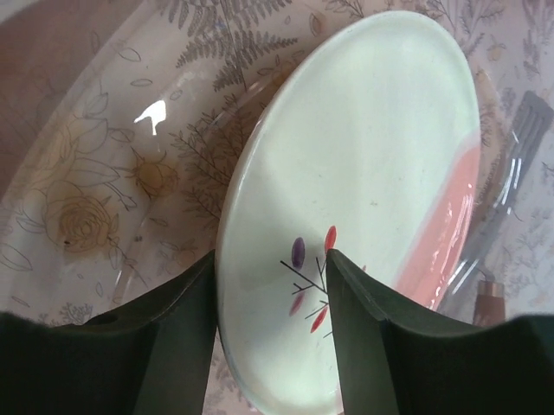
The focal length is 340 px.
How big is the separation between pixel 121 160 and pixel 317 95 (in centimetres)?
9.1

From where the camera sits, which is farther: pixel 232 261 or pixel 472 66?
pixel 472 66

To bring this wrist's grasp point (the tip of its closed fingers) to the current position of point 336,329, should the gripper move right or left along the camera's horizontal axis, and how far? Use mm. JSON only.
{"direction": "right", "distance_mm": 22}

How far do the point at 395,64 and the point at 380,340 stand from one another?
0.142m

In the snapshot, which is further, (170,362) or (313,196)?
(313,196)

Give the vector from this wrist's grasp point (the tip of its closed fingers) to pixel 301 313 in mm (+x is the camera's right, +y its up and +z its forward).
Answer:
(13, -31, 18)

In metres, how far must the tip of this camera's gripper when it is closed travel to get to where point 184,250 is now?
0.054

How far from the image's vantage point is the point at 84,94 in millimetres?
138

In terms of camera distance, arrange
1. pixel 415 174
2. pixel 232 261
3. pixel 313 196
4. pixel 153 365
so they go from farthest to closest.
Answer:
pixel 415 174 > pixel 313 196 > pixel 232 261 > pixel 153 365

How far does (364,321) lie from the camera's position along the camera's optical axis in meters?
0.082

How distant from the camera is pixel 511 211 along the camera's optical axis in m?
0.295

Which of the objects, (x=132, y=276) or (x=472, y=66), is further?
(x=472, y=66)

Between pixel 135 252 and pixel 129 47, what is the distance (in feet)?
0.303

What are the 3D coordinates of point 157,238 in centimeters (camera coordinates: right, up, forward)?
(-6.0, -1.3, 16.9)

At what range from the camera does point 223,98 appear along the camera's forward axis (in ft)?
0.532

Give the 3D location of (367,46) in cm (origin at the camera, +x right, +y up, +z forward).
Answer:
(4.0, 7.4, 15.1)

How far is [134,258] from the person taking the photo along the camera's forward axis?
167 millimetres

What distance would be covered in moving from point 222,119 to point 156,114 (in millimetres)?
31

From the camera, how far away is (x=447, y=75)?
190 mm

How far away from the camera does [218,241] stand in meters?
0.127

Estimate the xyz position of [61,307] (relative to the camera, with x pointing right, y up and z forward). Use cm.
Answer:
(-10.2, -4.5, 15.9)

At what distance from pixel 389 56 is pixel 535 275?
31.6cm

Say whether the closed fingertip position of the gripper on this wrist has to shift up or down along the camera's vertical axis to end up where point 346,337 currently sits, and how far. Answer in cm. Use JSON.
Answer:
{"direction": "down", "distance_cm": 1.9}

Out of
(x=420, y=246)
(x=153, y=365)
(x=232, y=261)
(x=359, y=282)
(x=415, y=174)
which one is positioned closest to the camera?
(x=153, y=365)

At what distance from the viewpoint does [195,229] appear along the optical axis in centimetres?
17.6

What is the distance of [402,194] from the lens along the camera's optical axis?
20.2 centimetres

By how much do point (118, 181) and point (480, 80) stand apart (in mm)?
239
